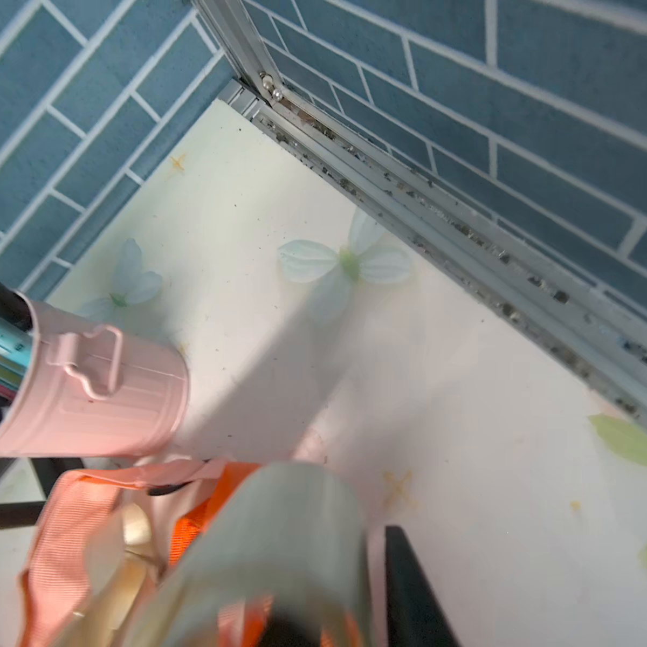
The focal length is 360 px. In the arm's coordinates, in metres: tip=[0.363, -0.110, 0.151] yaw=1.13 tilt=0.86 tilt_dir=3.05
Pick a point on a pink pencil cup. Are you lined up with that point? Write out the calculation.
Pink pencil cup: at (104, 387)
Where the gripper would land if lowered vertically: (432, 502)
Gap right in the picture ≈ -0.191 m
Gap up in the picture ≈ 0.061 m
Picture right, in the arm's axes = (cos(yaw), sin(yaw)) = (cos(1.13), sin(1.13)) = (0.427, 0.904)
Picture up, in the arm's axes = (-sin(yaw), cos(yaw)) = (-0.904, 0.427)
Move = gap right * picture right + gap up * picture up = -0.191 * (0.427, 0.904) + 0.061 * (-0.904, 0.427) = (-0.137, -0.147) m
Target = tip + move = (0.363, -0.110) + (-0.137, -0.147) = (0.226, -0.257) m
Length of the move = sqrt((-0.137)^2 + (-0.147)^2) = 0.201 m
Lined up (within 0.02 m)? 0.201 >= 0.02, so no
